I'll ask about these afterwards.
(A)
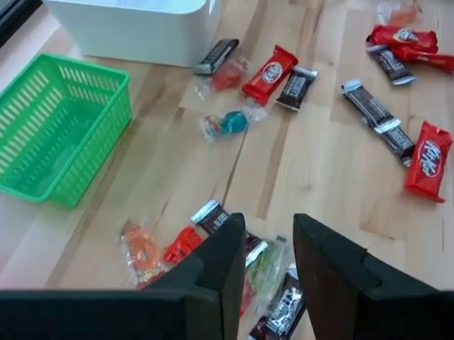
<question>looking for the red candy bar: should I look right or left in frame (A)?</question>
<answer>right</answer>
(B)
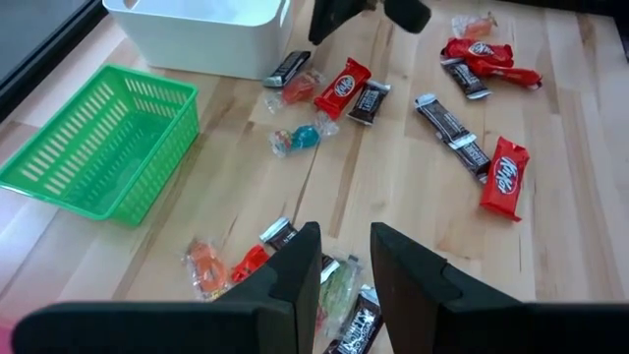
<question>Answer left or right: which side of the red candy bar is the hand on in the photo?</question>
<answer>left</answer>
